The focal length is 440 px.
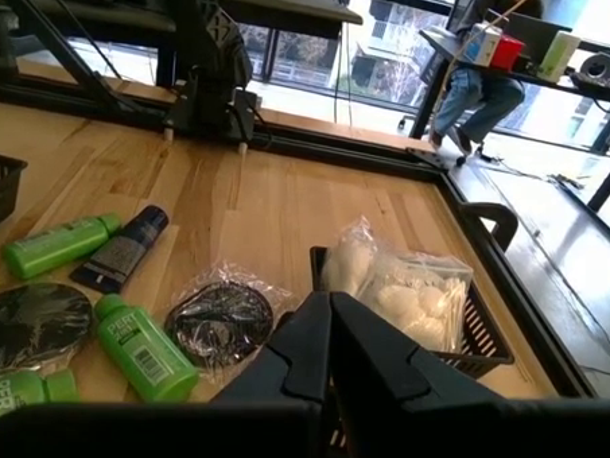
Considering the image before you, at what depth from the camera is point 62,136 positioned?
1.826 feet

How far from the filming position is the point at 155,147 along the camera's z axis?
0.592 m

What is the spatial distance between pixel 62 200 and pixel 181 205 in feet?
0.401

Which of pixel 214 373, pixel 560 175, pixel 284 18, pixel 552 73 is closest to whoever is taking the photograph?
pixel 214 373

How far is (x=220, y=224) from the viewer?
0.484 m

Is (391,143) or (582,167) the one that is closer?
(391,143)

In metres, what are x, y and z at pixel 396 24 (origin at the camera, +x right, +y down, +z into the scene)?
(0.678, -1.516, 3.270)

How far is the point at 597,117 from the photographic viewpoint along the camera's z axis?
138.58 inches

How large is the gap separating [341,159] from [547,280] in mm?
1872

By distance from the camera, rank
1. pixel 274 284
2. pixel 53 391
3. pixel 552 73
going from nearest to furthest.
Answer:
pixel 53 391 → pixel 274 284 → pixel 552 73

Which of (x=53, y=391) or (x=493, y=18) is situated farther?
(x=493, y=18)

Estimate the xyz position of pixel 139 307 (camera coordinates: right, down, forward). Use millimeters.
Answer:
(-127, 61, 331)

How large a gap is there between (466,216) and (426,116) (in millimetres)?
2106

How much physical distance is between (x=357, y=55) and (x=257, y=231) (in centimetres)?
322.1

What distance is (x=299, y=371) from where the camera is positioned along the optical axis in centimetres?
6.5

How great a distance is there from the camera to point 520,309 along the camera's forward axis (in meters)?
0.465

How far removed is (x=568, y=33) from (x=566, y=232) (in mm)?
1117

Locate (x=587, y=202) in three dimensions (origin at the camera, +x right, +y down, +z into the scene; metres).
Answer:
(1.917, -0.177, 3.004)

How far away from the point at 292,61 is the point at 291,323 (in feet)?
11.797

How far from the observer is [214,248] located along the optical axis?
0.447 metres

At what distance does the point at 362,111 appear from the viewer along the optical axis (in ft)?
11.243

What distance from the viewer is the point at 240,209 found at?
517 millimetres

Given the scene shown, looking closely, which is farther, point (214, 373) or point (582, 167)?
point (582, 167)
